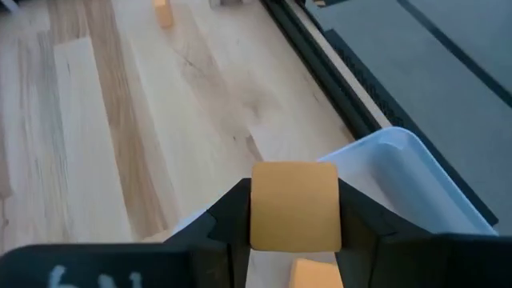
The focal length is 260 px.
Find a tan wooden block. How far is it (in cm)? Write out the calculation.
Position in the image: (296, 223)
Edge pixels: (296, 162), (296, 251)
Span in the image = 251 - 162 = 89 px
True span: about 2.8 cm
Distance = focal length * true span / span in the image = 260 * 2.8 / 89 = 8.2 cm
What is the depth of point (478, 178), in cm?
112.9
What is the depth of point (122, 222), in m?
0.225
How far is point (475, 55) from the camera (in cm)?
140.2
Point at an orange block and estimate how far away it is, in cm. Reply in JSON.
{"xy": [315, 274], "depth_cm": 18.1}
